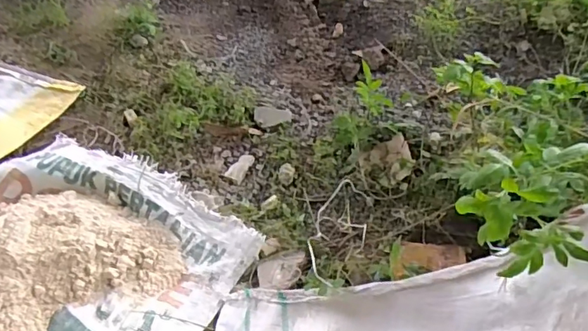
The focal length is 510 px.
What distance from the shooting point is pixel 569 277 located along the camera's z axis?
569mm

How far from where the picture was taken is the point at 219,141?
0.972m

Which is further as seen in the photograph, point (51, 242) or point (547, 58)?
point (547, 58)

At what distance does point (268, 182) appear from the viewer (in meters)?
0.911

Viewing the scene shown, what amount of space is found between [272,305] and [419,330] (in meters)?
0.206

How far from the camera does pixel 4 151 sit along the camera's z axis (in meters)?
0.943

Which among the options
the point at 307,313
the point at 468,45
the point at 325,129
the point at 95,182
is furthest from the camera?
the point at 468,45

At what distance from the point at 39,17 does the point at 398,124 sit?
0.917 m

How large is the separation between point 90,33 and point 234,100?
418mm

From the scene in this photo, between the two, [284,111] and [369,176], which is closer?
[369,176]

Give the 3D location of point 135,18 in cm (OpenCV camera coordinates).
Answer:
(-37.4, -34.7, 119.5)

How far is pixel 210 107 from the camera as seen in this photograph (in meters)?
1.016

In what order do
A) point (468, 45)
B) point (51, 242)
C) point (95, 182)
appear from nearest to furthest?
point (51, 242) < point (95, 182) < point (468, 45)

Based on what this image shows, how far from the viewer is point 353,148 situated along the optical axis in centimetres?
93.6

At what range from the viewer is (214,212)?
0.856 m

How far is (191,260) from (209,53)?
1.766 ft

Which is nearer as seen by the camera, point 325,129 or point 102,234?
point 102,234

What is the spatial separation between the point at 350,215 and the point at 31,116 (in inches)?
26.41

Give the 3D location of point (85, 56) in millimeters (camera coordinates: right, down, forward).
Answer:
(-471, -247, 1144)

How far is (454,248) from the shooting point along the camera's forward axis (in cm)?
76.8

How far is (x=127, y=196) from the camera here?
86.0cm

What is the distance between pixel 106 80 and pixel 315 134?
1.596 ft

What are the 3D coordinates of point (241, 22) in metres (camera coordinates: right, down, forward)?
(-0.132, -0.362, 1.286)
